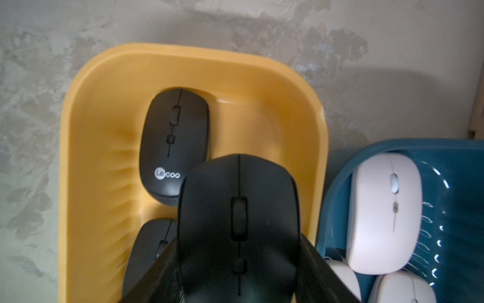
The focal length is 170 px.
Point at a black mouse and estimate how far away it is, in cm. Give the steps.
Location: (174, 147)
Edges: (140, 142), (207, 151)
Size in the image = sqrt((207 - 140)^2 + (151 - 142)^2) = 68 px
Actual size: about 5.6 cm
Depth = focal length * actual size / size in the image = 170 * 5.6 / 68 = 14.0 cm
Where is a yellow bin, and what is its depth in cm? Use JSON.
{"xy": [268, 122], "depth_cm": 16.4}
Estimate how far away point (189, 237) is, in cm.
7.3
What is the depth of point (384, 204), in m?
0.149
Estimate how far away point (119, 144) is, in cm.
14.9
